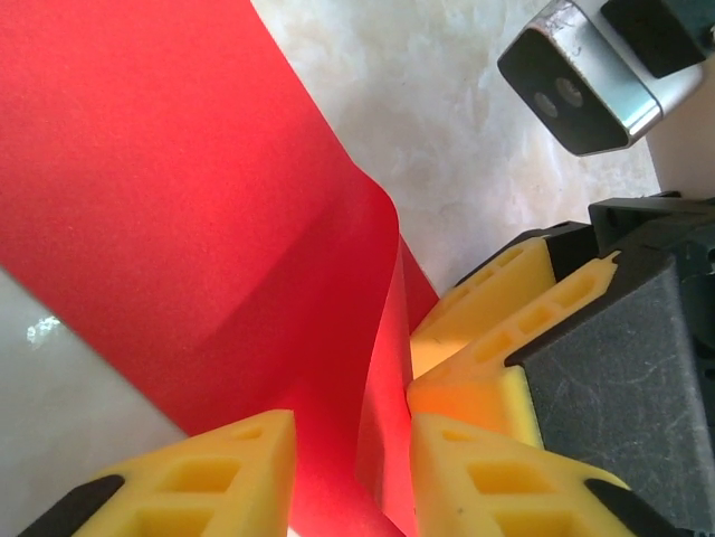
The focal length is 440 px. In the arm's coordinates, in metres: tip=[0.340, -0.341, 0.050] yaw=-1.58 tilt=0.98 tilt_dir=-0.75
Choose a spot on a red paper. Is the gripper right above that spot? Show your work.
Red paper: pixel (190, 217)
Spot straight below the gripper: (268, 418)
Offset right in the picture ≈ -0.025 m
Offset up in the picture ≈ 0.049 m
Picture right, in the arm's axes = (cos(yaw), sin(yaw)) = (cos(-1.58), sin(-1.58)) = (-0.009, -1.000)
Picture up, in the arm's axes = (-sin(yaw), cos(yaw)) = (1.000, -0.009)
Move = offset right × picture right + offset up × picture up = -0.025 × (-0.009, -1.000) + 0.049 × (1.000, -0.009) = (0.049, 0.025) m
Goal = tip + move = (0.340, -0.341) + (0.049, 0.025) = (0.389, -0.316) m
Length of the move = √(0.049² + 0.025²) = 0.055 m
Lined up (within 0.02 m)? 0.055 ≥ 0.02, so no
